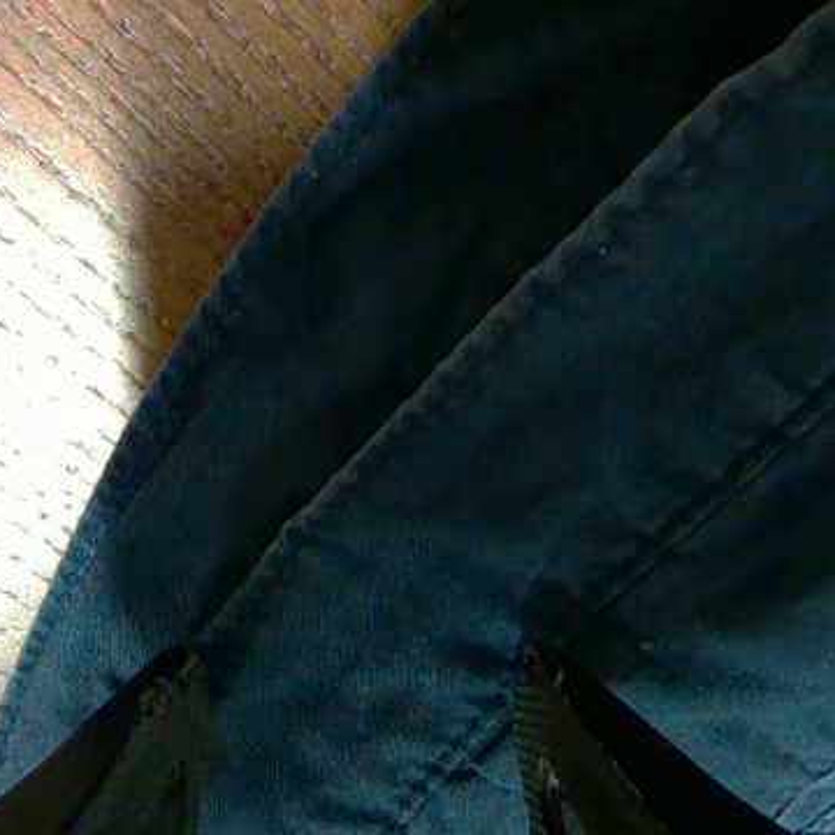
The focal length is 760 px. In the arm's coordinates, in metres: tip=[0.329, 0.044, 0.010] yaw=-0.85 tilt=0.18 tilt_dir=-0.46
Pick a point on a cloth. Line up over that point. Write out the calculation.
Cloth: at (659, 349)
Spot straight below the gripper: (341, 620)
Error right in the image ≈ 0.044 m
Error up in the image ≈ 0.037 m
Image right, in the arm's axes = (cos(yaw), sin(yaw)) = (cos(-0.85), sin(-0.85)) = (0.660, -0.751)
Image up, in the arm's axes = (-sin(yaw), cos(yaw)) = (0.751, 0.660)
Move = error right × image right + error up × image up = 0.044 × (0.660, -0.751) + 0.037 × (0.751, 0.660) = (0.057, -0.009) m
Goal = tip + move = (0.329, 0.044) + (0.057, -0.009) = (0.386, 0.035) m
Length of the move = √(0.057² + (-0.009)²) = 0.058 m
Lined up to begin with (within 0.02 m)? 0.058 ≥ 0.02, so no
